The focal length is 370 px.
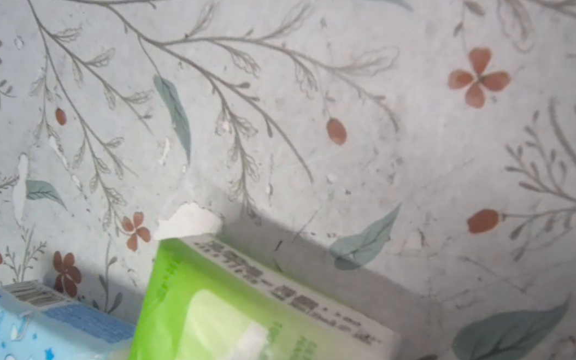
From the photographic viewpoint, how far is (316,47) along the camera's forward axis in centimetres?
12.1

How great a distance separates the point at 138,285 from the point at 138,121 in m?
0.06

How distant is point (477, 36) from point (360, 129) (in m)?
0.04

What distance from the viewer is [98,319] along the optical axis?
147 mm

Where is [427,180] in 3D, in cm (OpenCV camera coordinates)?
(4.0, 0.0, 10.2)

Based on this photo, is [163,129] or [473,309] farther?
[163,129]

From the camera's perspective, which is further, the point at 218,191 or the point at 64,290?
the point at 64,290

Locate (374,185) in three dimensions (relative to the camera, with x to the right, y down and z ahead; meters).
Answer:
(0.026, 0.002, 0.109)

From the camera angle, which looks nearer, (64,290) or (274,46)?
(274,46)

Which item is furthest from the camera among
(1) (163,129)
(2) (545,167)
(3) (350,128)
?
(1) (163,129)

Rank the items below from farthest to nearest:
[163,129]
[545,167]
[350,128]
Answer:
[163,129], [350,128], [545,167]

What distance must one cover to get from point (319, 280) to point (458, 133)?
5.9 centimetres

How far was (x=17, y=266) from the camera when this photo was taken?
0.19 metres

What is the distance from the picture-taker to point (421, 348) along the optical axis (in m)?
0.10

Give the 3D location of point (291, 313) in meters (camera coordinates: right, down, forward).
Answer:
(0.001, 0.032, 0.091)

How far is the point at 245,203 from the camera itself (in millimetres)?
131

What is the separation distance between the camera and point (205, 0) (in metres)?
0.14

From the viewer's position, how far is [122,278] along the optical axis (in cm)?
15.6

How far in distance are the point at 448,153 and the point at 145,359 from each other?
10.4 centimetres

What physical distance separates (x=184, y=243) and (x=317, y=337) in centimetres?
5.1

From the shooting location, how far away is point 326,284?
0.12m

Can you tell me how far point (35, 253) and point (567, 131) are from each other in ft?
0.70

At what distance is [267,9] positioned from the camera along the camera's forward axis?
0.13m
